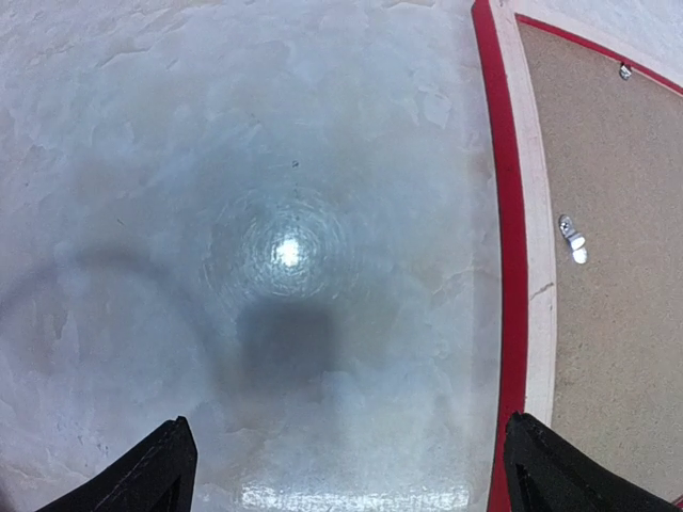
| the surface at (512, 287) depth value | 0.148 m |
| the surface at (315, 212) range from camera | 0.149 m |
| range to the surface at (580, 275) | 0.154 m |
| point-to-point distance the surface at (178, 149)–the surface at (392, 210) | 0.093 m |
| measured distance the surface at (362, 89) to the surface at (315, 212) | 0.062 m |
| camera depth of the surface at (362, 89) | 0.158 m |
